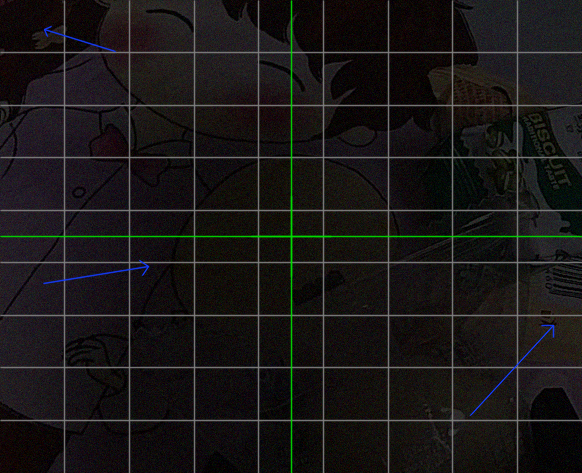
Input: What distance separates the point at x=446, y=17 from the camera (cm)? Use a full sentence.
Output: The point at x=446, y=17 is at a depth of 21.0 centimetres.
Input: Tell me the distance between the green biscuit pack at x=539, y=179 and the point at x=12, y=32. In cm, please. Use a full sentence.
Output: Between the green biscuit pack at x=539, y=179 and the point at x=12, y=32, the distance is 17.7 centimetres.
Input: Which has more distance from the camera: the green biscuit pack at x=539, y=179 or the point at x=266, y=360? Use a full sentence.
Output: Between the point at x=266, y=360 and the green biscuit pack at x=539, y=179, the more distant from the lens is the green biscuit pack at x=539, y=179.
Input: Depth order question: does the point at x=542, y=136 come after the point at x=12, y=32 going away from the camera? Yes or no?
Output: No
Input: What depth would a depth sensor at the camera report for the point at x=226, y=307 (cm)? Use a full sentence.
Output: Seen from the camera, the point at x=226, y=307 lies at a depth of 14.8 centimetres.
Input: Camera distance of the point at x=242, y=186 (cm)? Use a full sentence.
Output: The point at x=242, y=186 has a depth from the camera of 16.0 centimetres.
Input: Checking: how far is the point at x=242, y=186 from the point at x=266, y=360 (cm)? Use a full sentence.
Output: The straight-line distance between the point at x=242, y=186 and the point at x=266, y=360 is 7.5 centimetres.
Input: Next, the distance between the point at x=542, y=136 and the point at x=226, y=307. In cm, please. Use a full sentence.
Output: The distance separating the point at x=542, y=136 and the point at x=226, y=307 is roughly 9.8 centimetres.
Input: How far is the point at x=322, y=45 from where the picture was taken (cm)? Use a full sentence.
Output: In this image, the depth of the point at x=322, y=45 is roughly 18.8 centimetres.
